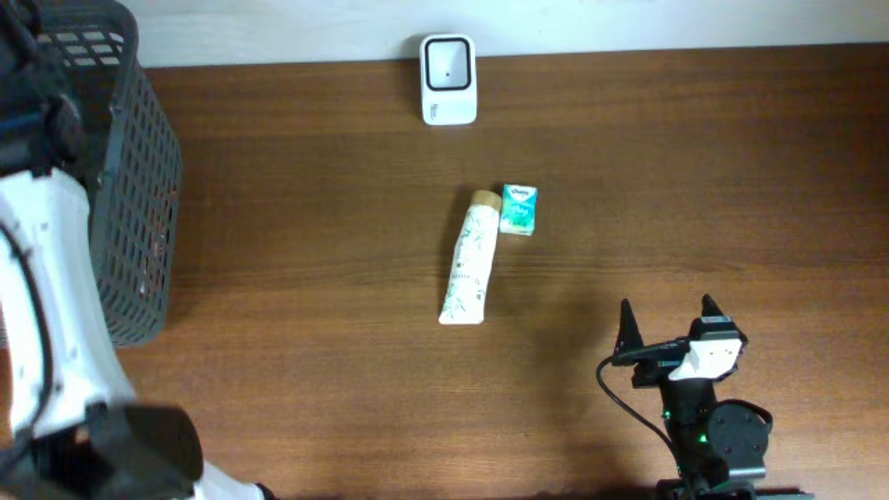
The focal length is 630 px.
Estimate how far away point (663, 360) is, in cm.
70.0
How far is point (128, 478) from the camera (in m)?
0.464
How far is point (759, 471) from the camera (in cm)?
58.4
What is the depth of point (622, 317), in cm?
76.6
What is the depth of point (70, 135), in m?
0.516
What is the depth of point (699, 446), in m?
0.627
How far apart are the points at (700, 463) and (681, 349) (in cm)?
12.3
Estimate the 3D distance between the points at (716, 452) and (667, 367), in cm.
11.5
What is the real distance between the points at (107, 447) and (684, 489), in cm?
53.6
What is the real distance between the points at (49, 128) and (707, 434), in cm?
62.7
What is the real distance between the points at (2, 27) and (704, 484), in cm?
74.2
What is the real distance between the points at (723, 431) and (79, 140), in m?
0.631
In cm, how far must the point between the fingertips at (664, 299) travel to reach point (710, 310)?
5.3
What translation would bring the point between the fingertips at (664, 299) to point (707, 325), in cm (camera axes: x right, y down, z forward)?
5.0, 3.2, -0.5
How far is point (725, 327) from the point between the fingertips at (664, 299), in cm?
7.7
